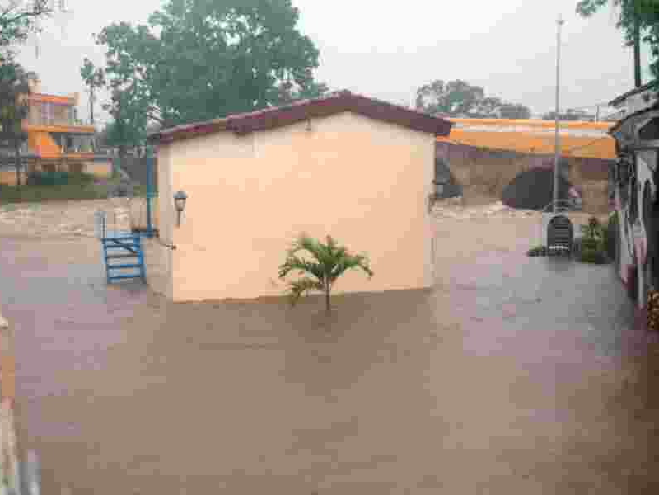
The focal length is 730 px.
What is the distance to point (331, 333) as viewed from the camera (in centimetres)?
1206

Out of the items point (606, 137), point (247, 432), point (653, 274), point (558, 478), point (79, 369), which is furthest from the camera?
point (606, 137)

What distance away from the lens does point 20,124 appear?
47557 millimetres

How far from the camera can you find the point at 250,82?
134ft

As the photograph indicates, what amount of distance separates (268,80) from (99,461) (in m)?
36.6

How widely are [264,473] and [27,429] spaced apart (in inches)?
107

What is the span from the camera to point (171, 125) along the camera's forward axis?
40303 mm

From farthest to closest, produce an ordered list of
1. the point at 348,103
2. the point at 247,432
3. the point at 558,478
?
the point at 348,103 → the point at 247,432 → the point at 558,478

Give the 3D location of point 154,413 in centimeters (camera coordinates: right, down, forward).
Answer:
(-196, 186, 814)

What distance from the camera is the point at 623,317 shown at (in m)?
13.3

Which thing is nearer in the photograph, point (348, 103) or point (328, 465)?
point (328, 465)

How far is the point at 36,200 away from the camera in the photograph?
4565 cm

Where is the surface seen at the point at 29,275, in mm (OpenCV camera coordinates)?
(-7751, 733, 18676)

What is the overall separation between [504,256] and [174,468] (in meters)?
17.5

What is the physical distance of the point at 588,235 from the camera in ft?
74.8

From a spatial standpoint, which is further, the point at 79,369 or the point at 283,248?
the point at 283,248

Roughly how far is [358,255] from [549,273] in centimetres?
675

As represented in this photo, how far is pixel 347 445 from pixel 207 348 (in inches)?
174

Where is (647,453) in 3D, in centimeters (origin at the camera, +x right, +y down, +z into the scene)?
(300, 194, 692)

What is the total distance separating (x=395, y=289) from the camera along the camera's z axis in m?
15.9

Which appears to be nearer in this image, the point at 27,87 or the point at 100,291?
the point at 100,291

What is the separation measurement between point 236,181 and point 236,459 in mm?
8407

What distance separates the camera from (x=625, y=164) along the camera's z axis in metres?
16.8
